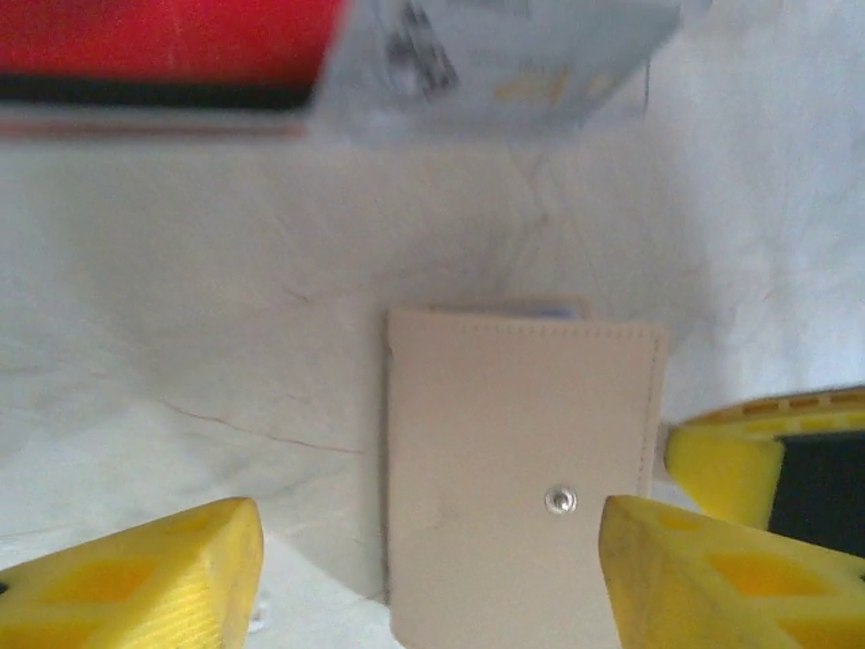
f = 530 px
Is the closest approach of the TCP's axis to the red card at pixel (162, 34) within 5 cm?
No.
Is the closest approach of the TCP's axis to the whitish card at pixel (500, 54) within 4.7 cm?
No.
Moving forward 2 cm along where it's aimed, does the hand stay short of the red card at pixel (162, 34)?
Yes.
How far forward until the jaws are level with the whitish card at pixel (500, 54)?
Projected onto the approach axis, the distance from the fingertips to the whitish card at pixel (500, 54) comes to 8.7 cm.
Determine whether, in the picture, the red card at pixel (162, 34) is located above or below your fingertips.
In the picture, the red card at pixel (162, 34) is above the fingertips.
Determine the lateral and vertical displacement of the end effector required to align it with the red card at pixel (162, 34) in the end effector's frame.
The alignment correction needed for the red card at pixel (162, 34) in the gripper's frame is 5.1 cm to the left and 7.8 cm up.
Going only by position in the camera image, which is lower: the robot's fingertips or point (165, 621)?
Point (165, 621) is lower in the camera image.
